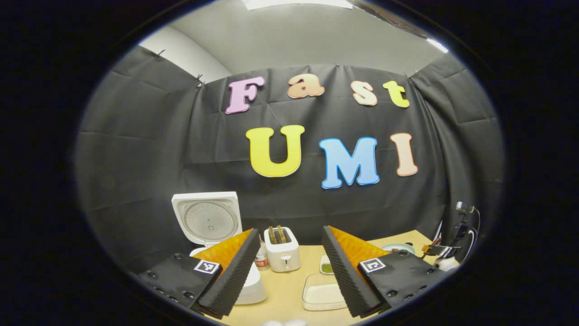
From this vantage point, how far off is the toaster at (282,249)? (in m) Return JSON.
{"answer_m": 0.47}
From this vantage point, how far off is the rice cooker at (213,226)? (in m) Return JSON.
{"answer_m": 0.48}
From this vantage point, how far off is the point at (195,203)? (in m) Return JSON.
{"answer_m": 0.42}
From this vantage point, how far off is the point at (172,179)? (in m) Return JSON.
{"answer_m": 0.75}
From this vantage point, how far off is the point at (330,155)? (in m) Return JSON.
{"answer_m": 0.80}
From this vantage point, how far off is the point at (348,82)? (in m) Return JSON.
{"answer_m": 0.80}
